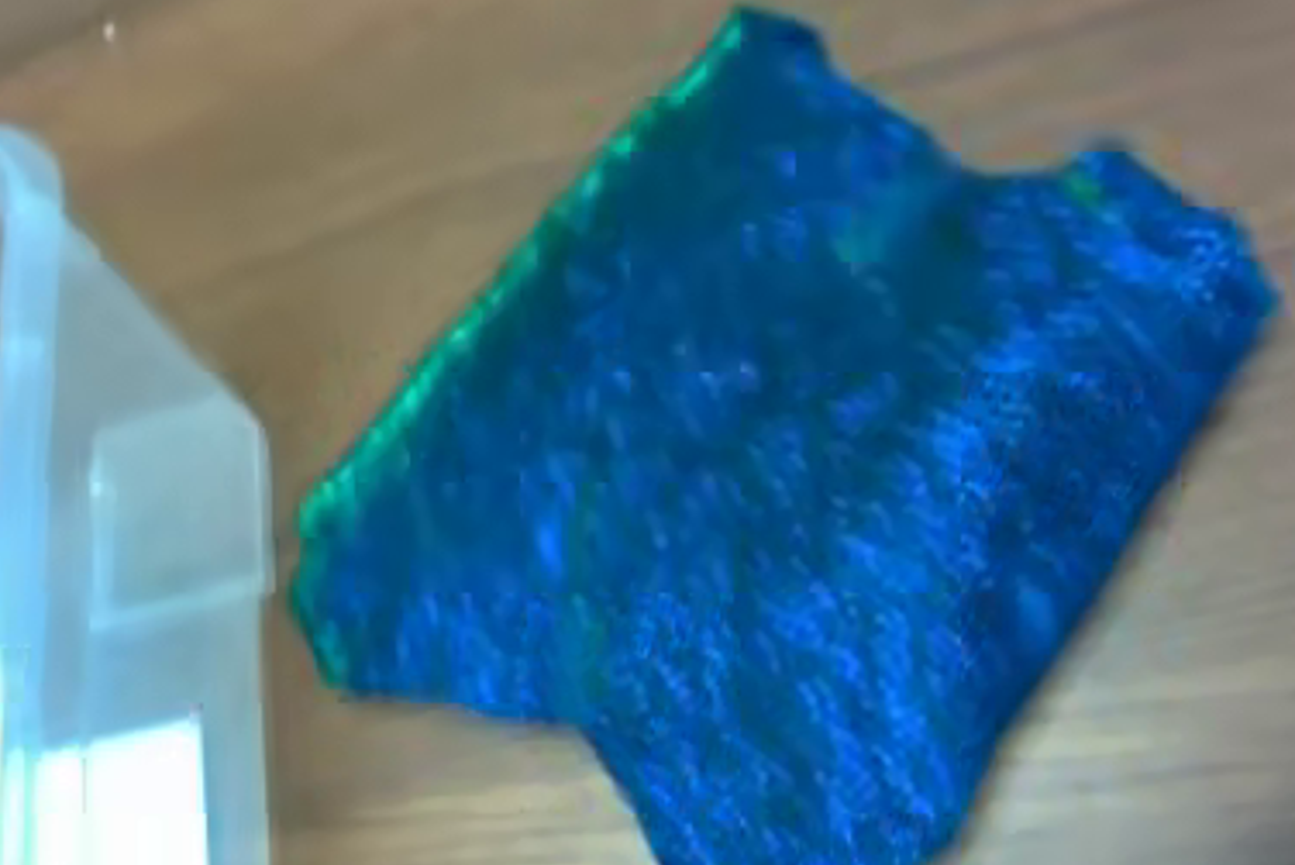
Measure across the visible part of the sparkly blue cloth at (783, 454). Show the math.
True span ≈ 18.2 cm
Edge pixels: (504, 273), (1064, 636)
Apparent span = sqrt((1064 - 504)^2 + (636 - 273)^2) = 667 px
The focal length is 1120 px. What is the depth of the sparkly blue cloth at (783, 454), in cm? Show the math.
Distance from the camera = focal length * true span / apparent span = 1120 * 18.2 / 667 = 30.6 cm
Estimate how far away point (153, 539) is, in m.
0.39
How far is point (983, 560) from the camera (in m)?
0.27
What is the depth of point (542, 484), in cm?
31.1
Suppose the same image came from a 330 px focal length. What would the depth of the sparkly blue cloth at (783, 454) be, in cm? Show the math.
Distance from the camera = focal length * true span / apparent span = 330 * 18.2 / 667 = 9.0 cm
